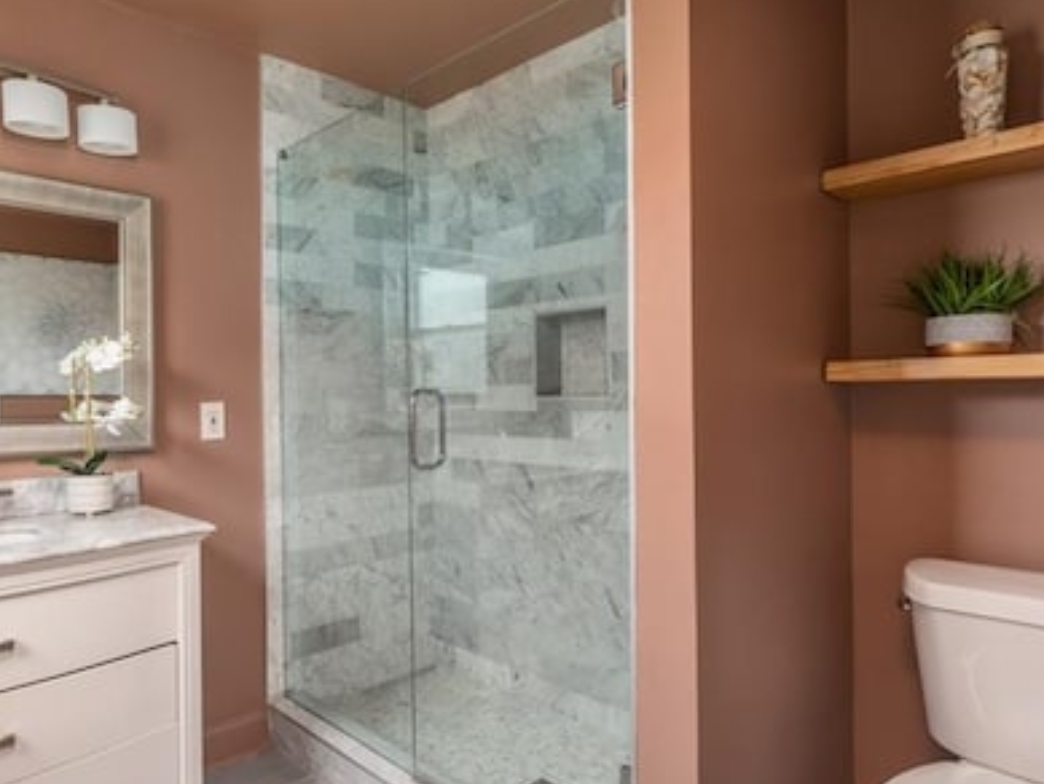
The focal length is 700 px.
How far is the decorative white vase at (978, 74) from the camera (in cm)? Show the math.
Opposite edges: (971, 26), (993, 133)
True span ≈ 23.0 cm
Apparent span = √((993 − 971)² + (133 − 26)²) = 109 px
Distance from the camera = focal length × true span ÷ apparent span = 700 × 23.0 ÷ 109 = 147.7 cm
